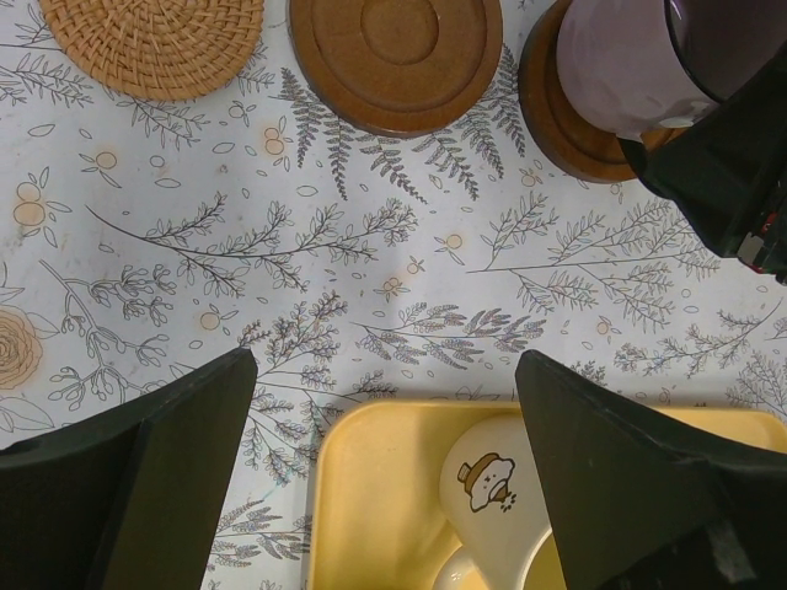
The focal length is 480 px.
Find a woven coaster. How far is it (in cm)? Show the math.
Position in the image: (154, 43)
Edge pixels: (63, 51), (253, 51)
Size in pixels = 253 − 63 = 190 px
True size ≈ 8.2 cm
Depth = focal length × true size / size in pixels = 480 × 8.2 / 190 = 20.7 cm
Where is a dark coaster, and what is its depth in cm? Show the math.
Position in the image: (563, 113)
Edge pixels: (535, 24), (592, 181)
Size in pixels = √((592 − 535)² + (181 − 24)²) = 167 px
True size ≈ 9.0 cm
Depth = focal length × true size / size in pixels = 480 × 9.0 / 167 = 25.9 cm
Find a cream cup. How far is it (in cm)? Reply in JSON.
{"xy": [498, 492], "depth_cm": 21.1}
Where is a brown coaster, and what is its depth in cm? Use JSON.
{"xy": [396, 55], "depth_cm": 24.2}
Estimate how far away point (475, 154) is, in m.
0.261
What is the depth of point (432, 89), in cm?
24.4
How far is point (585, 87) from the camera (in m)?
0.231
